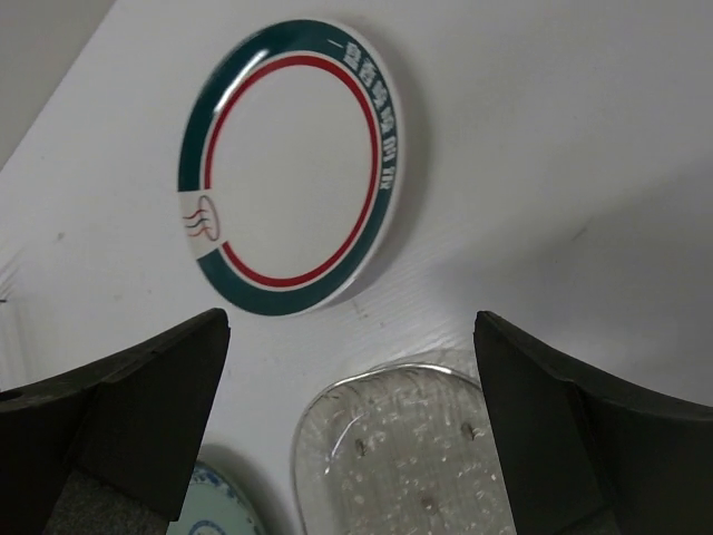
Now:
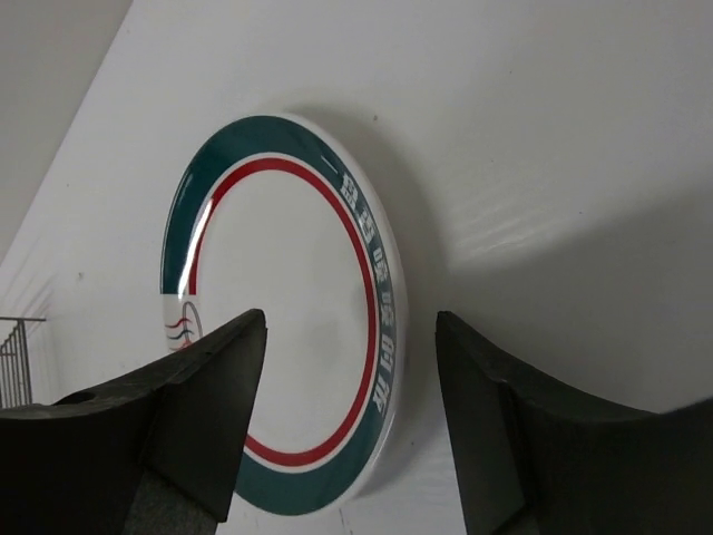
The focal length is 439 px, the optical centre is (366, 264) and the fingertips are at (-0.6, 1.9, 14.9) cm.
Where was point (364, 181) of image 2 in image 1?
[365, 41]
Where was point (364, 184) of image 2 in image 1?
[366, 43]
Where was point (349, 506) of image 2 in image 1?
[361, 295]
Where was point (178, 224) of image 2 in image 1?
[195, 127]
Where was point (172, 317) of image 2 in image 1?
[188, 210]
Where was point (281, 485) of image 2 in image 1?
[286, 298]
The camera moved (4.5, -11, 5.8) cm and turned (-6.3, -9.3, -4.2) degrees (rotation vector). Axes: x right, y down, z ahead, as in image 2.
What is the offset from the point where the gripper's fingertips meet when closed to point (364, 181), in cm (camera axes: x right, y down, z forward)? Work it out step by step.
In image 1: (365, 41)
Lens distortion: small
Without the rotation = (365, 41) rotated by (6.3, 9.3, 4.2) degrees = (459, -25)
Shift in y = -25 - 181 = -206 px
Pixels from centre = -25 - 264 = -289 px
Depth = (focal length · move down - pixels from centre · move ahead) / shift = (439 · (-11) - (-289) · 5.8) / (-206) = (-4829 - (-1676.2)) / (-206) = -3152.8 / (-206) = 15.3 cm
Right of the camera = (x - centre x) · depth / focal length = (364 - 366) · 15.3 / 439 = -0.1 cm
Down from the camera = (y - centre y) · depth / focal length = (181 - 264) · 15.3 / 439 = -2.9 cm
Offset = (right, down, depth) - fingertips = (-0.1, -2.9, 15.3) - (-0.6, 1.9, 14.9) = (0.5, -4.8, 0.4) cm
Would closing now pinch that exact spot? no
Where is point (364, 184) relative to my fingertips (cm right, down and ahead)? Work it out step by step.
In image 1: (366, 43)
Lens distortion: small
Without the rotation = (366, 43) rotated by (6.3, 9.3, 4.2) degrees = (460, -22)
Shift in y = -22 - 184 = -206 px
Pixels from centre = -22 - 264 = -286 px
Depth = (focal length · move down - pixels from centre · move ahead) / shift = (439 · (-11) - (-286) · 5.8) / (-206) = (-4829 - (-1658.8)) / (-206) = -3170.2 / (-206) = 15.4 cm
Right of the camera = (x - centre x) · depth / focal length = (364 - 366) · 15.4 / 439 = -0.1 cm
Down from the camera = (y - centre y) · depth / focal length = (184 - 264) · 15.4 / 439 = -2.8 cm
Offset = (right, down, depth) - fingertips = (-0.1, -2.8, 15.4) - (-0.6, 1.9, 14.9) = (0.5, -4.7, 0.5) cm
Would closing now pinch that exact spot? no
